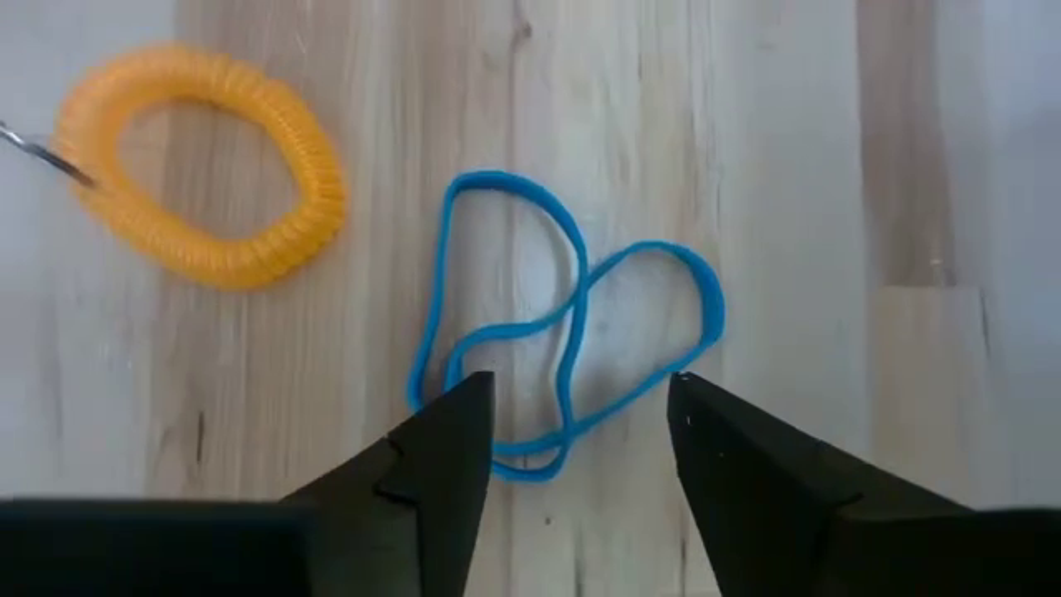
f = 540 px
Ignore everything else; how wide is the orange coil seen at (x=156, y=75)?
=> 5.9 centimetres
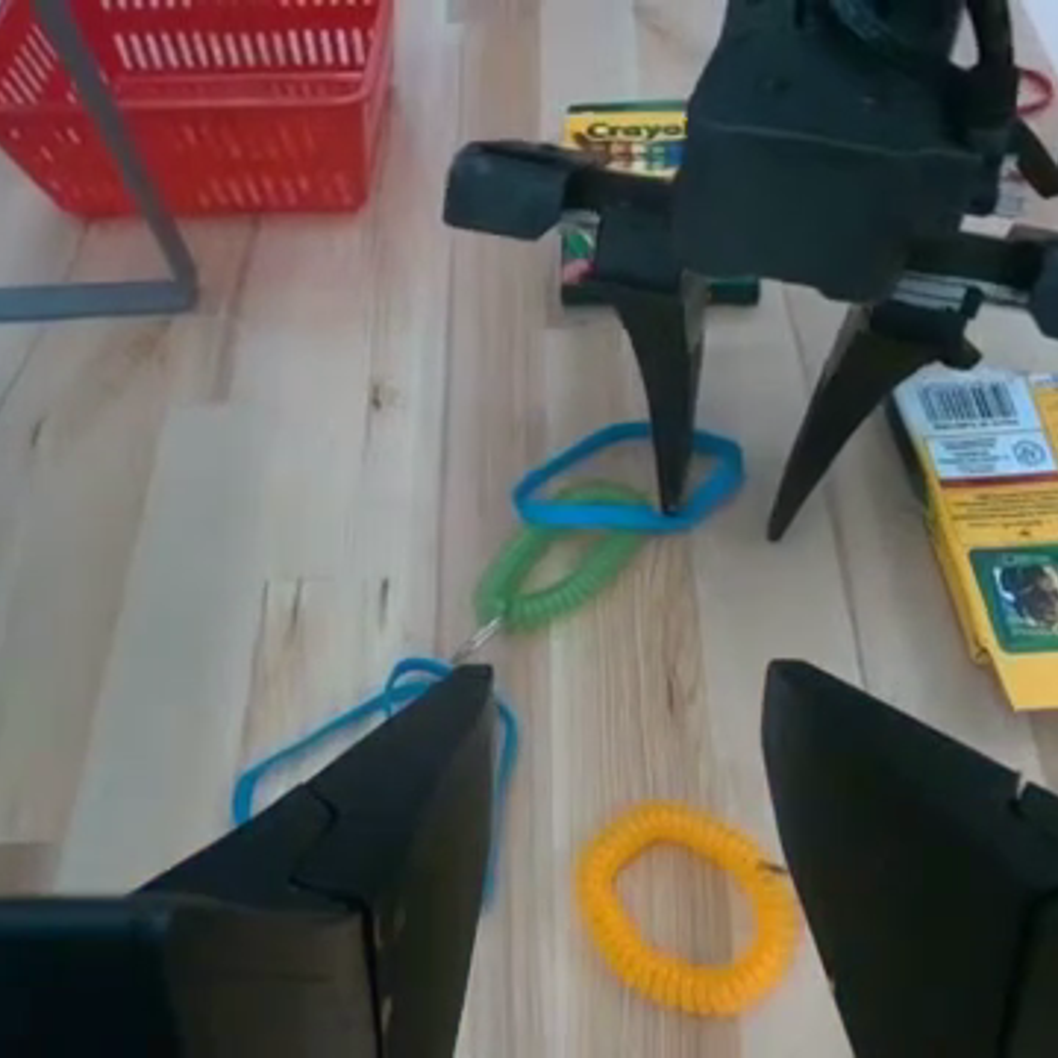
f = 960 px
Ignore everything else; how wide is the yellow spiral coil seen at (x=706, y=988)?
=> 5.5 centimetres
